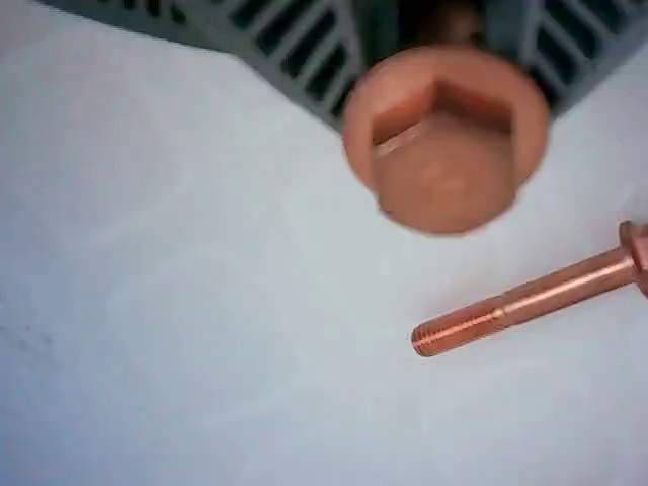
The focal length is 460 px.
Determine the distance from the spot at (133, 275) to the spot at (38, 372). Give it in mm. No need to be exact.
56 millimetres.

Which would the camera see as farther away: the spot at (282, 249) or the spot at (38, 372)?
The spot at (282, 249).

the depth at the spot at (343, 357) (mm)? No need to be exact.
231 millimetres.

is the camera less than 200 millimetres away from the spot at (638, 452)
No.

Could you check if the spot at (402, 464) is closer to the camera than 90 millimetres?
No.

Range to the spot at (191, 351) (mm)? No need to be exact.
217 millimetres.

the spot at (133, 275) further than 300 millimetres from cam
No.

